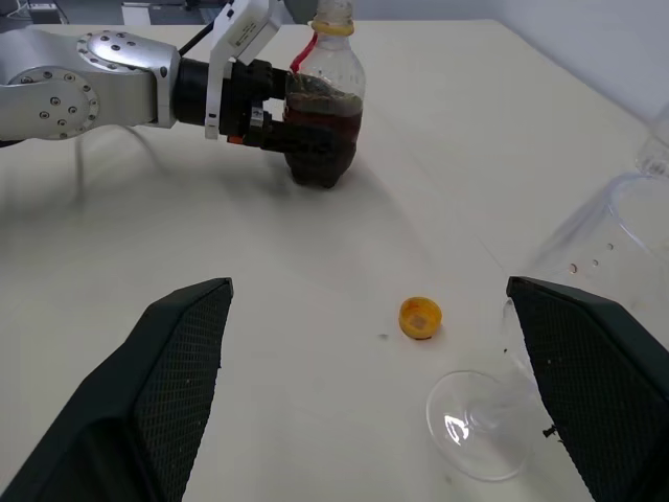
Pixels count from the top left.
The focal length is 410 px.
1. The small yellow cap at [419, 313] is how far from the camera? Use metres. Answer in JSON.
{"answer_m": 0.295}
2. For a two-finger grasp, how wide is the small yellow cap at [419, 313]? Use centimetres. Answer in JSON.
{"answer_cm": 3.0}
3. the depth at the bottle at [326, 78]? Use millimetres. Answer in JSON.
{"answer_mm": 314}
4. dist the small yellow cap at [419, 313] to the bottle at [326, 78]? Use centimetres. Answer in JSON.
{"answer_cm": 19.2}
